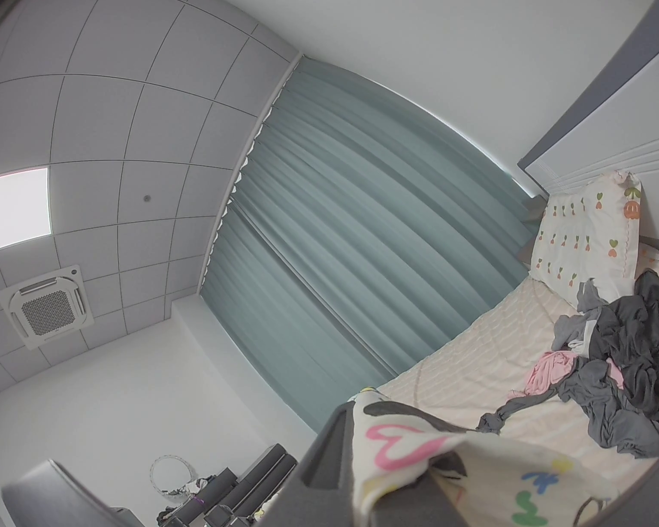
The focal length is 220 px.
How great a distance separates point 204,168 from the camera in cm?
201.2

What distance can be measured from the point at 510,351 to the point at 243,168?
2.69 m

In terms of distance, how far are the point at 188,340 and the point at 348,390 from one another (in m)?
2.35

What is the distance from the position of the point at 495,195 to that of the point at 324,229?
1.32 metres

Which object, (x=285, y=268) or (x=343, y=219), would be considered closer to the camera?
(x=343, y=219)

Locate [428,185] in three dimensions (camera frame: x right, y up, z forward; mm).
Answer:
(673, 550, 1415)

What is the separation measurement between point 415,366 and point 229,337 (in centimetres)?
263.5

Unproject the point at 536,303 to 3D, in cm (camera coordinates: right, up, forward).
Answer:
(83.3, -14.0, 65.8)

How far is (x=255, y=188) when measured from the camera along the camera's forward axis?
2.24 metres

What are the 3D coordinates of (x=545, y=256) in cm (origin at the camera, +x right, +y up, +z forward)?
(87.4, 5.4, 66.3)

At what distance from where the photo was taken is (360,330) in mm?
1850

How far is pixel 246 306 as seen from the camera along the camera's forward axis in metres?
2.61

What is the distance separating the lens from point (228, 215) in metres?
2.54

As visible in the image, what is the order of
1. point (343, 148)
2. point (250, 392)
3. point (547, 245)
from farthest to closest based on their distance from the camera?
1. point (250, 392)
2. point (343, 148)
3. point (547, 245)

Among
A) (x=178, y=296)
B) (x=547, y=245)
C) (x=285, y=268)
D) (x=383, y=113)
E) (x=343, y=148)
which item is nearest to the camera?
(x=547, y=245)

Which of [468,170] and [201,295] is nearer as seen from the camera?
[468,170]

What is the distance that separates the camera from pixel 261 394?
254.3 centimetres

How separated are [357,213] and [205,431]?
9.905ft

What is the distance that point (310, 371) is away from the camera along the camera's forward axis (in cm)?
224.1

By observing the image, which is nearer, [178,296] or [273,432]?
[273,432]

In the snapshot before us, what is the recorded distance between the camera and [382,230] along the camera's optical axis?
162.9cm

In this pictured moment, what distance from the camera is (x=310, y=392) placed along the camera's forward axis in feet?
7.57

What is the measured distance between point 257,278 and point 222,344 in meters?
1.24
